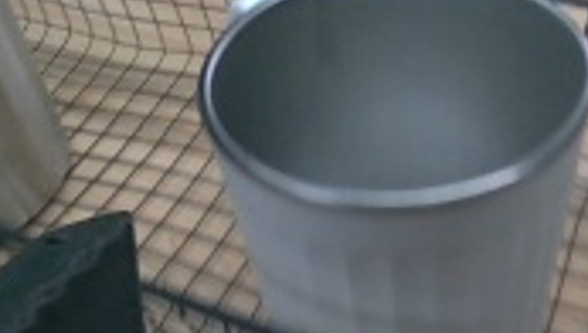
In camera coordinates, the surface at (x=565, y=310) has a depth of 226 millimetres.
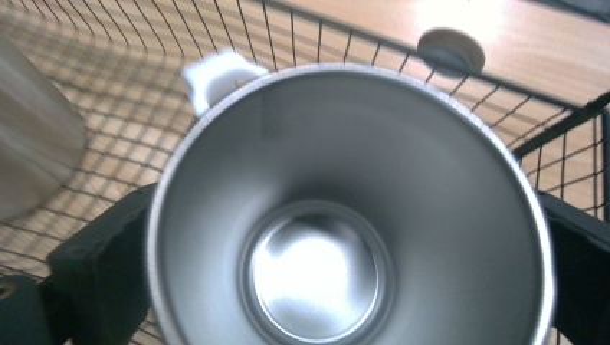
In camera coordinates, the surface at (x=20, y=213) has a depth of 163 millimetres.
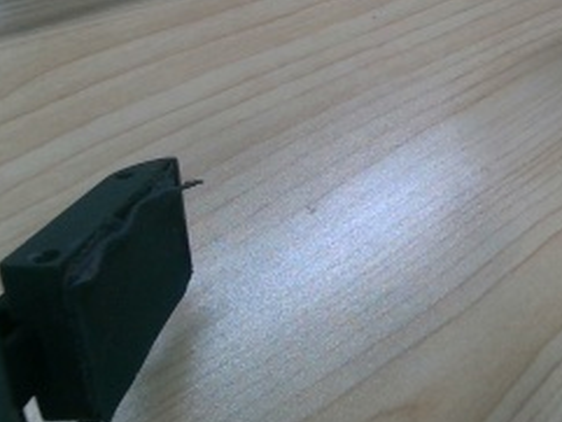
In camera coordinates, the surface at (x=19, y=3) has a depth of 164 millimetres.
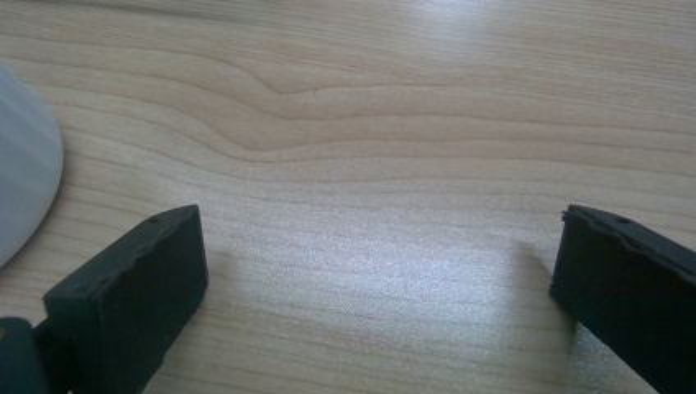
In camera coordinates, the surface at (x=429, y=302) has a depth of 95 millimetres.
